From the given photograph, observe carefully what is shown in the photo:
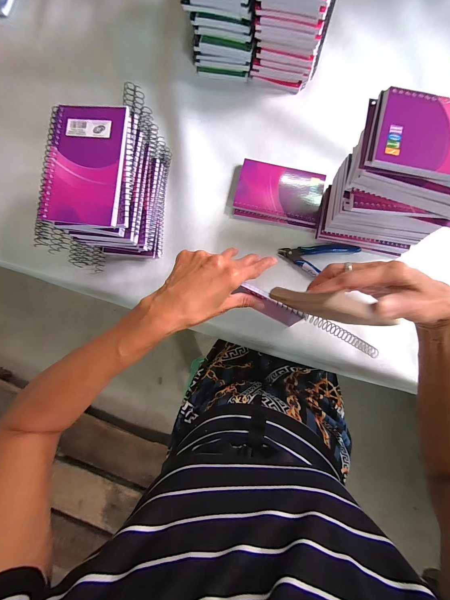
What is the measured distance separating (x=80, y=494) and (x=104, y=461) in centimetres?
14.5

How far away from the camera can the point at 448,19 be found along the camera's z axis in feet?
1.357

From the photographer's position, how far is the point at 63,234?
12.37 inches

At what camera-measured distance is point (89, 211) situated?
26.0cm

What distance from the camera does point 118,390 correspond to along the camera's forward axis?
1167 mm

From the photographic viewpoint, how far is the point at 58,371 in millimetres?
251

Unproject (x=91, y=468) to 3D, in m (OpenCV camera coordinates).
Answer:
(-0.621, 0.792, 1.078)

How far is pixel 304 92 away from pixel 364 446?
158.9cm

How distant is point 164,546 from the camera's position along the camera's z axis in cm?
16.5

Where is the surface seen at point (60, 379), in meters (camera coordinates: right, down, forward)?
(-0.172, 0.084, 0.247)

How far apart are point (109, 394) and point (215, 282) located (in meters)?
1.185

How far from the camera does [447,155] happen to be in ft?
0.756

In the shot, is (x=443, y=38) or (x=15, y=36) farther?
(x=15, y=36)

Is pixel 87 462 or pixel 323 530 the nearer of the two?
pixel 323 530

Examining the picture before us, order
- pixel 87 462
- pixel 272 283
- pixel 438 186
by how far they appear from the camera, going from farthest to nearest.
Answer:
pixel 87 462 → pixel 272 283 → pixel 438 186

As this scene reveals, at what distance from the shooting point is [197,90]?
1.386 ft

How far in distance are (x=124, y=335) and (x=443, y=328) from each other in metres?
0.326

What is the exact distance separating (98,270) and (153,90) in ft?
1.032

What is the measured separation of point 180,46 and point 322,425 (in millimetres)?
698

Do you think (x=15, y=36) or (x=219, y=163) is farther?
(x=15, y=36)

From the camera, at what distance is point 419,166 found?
0.758 ft

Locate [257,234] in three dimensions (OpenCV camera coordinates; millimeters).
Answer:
(53, -102, 381)

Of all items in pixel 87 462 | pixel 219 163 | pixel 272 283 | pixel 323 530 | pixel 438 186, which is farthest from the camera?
pixel 87 462
